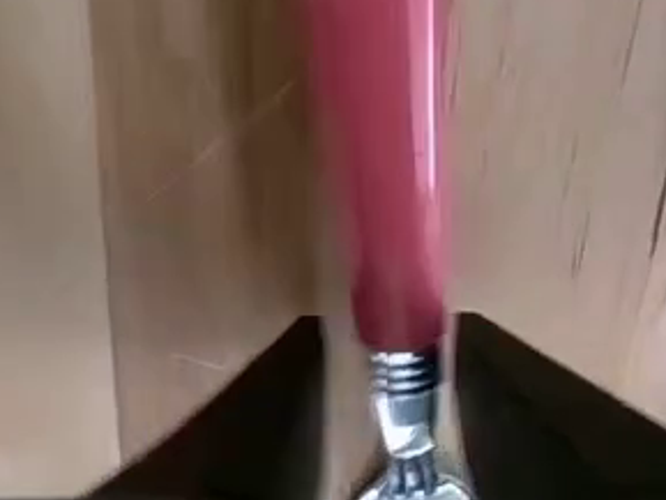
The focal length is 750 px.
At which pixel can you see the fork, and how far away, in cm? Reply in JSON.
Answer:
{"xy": [369, 146], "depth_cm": 7.7}

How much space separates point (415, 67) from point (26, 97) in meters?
0.038

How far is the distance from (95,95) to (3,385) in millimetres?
42

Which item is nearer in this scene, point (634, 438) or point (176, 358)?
point (634, 438)

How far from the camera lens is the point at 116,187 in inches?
3.06

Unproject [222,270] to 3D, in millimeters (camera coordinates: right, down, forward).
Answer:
(-13, 2, 86)

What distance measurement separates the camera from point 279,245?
8.5 centimetres

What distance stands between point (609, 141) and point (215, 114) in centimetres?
4.3

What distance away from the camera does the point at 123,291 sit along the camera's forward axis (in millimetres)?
85

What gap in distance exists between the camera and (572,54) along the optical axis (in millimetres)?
76

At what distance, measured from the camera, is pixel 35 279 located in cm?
8.4

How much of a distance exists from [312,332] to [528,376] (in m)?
0.026

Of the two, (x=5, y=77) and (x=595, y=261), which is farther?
(x=595, y=261)

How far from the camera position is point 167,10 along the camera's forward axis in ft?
0.228

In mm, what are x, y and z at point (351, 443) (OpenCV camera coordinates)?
(3, 26, 104)

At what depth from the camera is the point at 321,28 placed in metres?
0.072

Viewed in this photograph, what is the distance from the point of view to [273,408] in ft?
0.245
